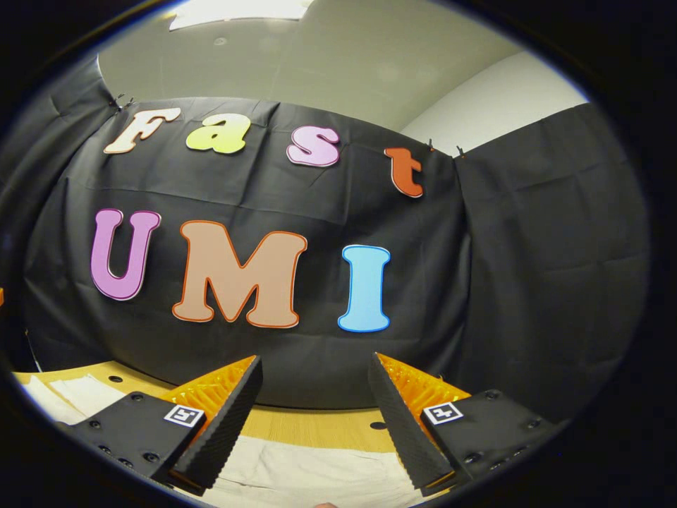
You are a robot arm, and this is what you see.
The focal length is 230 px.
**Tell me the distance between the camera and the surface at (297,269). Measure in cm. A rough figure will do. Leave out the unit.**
60

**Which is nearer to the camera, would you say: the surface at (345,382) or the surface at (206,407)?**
surface at (206,407)

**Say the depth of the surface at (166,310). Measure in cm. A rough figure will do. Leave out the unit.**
46

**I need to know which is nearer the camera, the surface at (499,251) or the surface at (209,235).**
surface at (209,235)

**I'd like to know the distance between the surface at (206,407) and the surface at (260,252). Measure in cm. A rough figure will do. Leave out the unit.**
53

